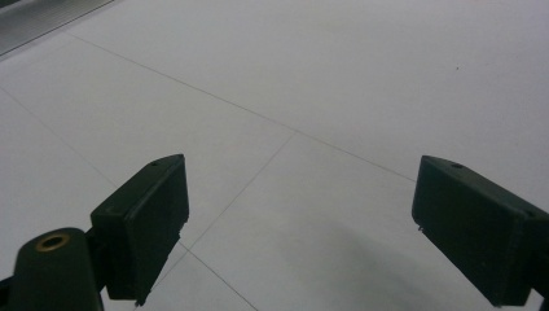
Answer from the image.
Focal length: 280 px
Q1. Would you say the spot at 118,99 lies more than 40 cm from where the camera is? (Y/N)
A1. N.

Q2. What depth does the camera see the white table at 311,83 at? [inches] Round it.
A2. 8 in.

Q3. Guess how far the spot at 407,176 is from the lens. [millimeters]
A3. 146 mm.

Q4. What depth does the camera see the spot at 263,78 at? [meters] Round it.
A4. 0.22 m.

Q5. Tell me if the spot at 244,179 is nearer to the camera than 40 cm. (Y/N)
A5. Y.

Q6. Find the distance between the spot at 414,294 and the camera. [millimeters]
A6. 111 mm.

